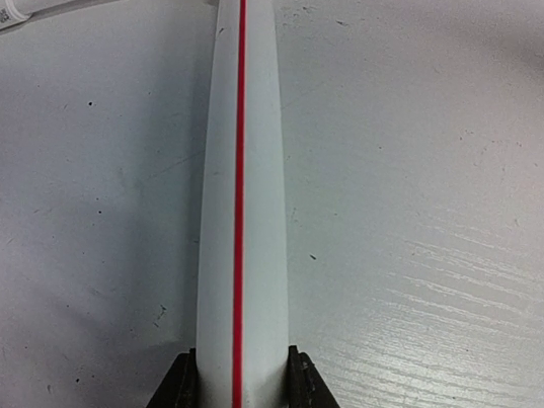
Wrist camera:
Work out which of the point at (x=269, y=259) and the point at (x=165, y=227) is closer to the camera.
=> The point at (x=269, y=259).
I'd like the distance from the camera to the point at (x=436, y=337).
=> 10.1 cm.
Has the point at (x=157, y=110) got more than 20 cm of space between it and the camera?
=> No.
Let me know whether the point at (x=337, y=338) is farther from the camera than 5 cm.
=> Yes.
